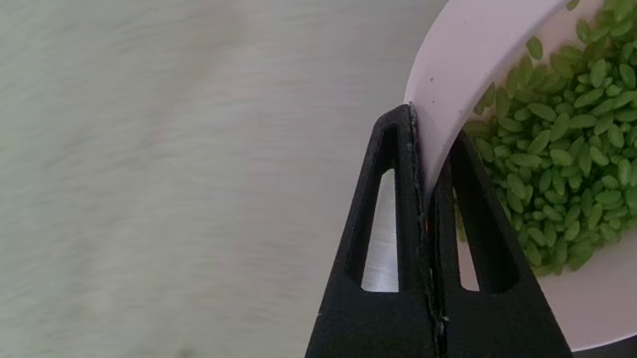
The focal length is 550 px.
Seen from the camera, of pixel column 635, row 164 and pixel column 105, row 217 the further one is pixel column 105, row 217.
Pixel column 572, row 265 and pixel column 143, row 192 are 25.0 centimetres apart.
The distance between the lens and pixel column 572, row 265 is 17.7 centimetres.
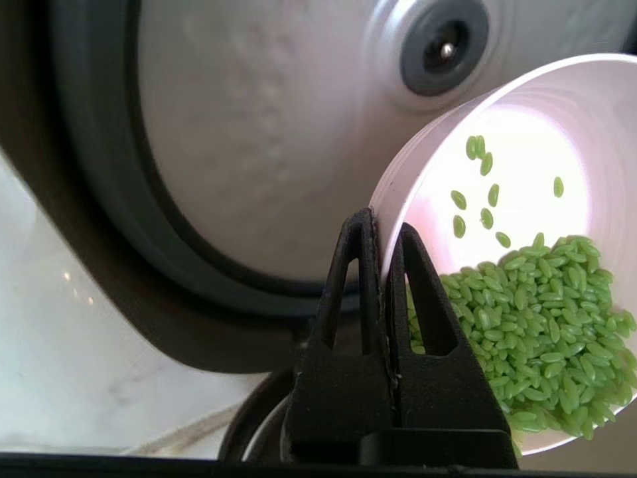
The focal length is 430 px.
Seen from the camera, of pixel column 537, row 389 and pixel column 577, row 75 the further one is pixel column 537, row 389.
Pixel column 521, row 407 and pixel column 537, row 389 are 1.0 centimetres apart.
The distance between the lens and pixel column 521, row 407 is 16.7 centimetres.
